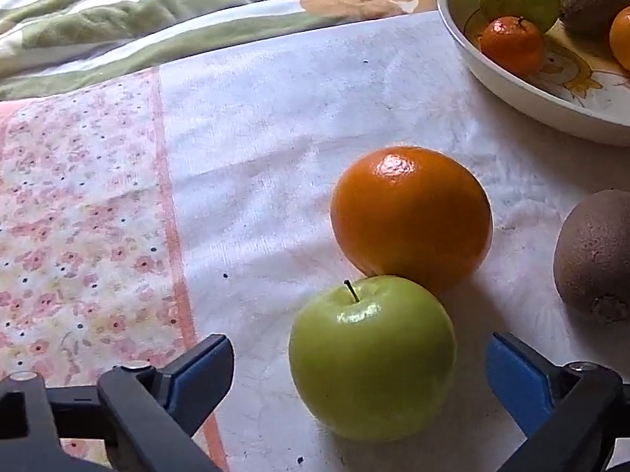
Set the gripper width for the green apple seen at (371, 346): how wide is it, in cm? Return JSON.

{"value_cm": 5.1}

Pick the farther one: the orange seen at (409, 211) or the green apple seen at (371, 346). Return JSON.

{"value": "orange"}

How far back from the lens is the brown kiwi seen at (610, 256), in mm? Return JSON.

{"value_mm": 185}

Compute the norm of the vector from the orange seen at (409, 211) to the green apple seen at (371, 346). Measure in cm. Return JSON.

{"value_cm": 5.0}

